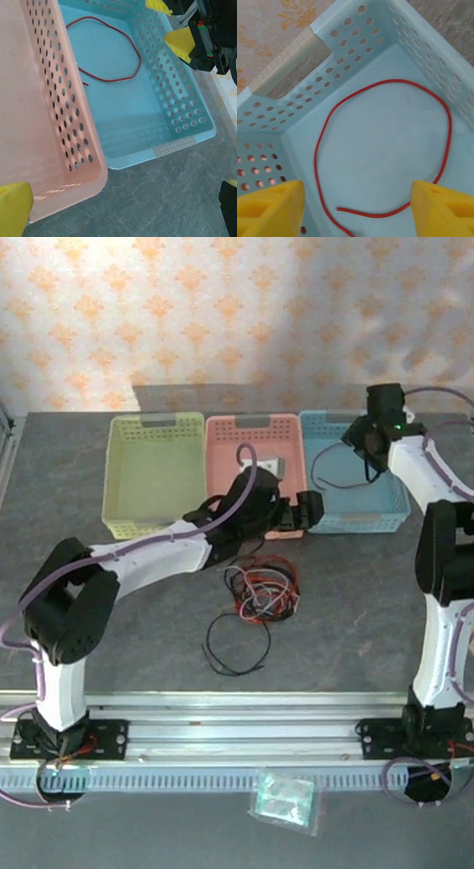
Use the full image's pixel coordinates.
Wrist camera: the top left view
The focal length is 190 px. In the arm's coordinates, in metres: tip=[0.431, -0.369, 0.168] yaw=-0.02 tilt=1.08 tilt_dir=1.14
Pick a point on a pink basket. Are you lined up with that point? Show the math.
Pink basket: pixel (26, 123)
Where the gripper would land, going straight down: (73, 201)
Offset right in the picture ≈ -0.034 m
Offset up in the picture ≈ 0.084 m
Picture right, in the arm's axes = (cos(yaw), sin(yaw)) = (cos(-0.02), sin(-0.02)) = (1.000, -0.020)
Picture up, in the arm's axes = (-sin(yaw), cos(yaw)) = (0.020, 1.000)
Move = offset right × picture right + offset up × picture up = -0.034 × (1.000, -0.020) + 0.084 × (0.020, 1.000) = (-0.032, 0.085) m
New position = tip + move = (0.431, -0.369) + (-0.032, 0.085) = (0.399, -0.284) m
Distance to move = √((-0.032)² + 0.085²) = 0.091 m
Lined up (within 0.02 m)? 0.091 ≥ 0.02, so no
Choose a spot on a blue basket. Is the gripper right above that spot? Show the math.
Blue basket: pixel (174, 148)
Where the gripper would land, going straight down: (73, 201)
Offset right in the picture ≈ 0.113 m
Offset up in the picture ≈ 0.061 m
Picture right, in the arm's axes = (cos(yaw), sin(yaw)) = (cos(-0.02), sin(-0.02)) = (1.000, -0.020)
Picture up, in the arm's axes = (-sin(yaw), cos(yaw)) = (0.020, 1.000)
Move = offset right × picture right + offset up × picture up = 0.113 × (1.000, -0.020) + 0.061 × (0.020, 1.000) = (0.114, 0.059) m
New position = tip + move = (0.431, -0.369) + (0.114, 0.059) = (0.545, -0.310) m
Distance to move = √(0.114² + 0.059²) = 0.128 m
Lined up (within 0.02 m)? 0.128 ≥ 0.02, so no
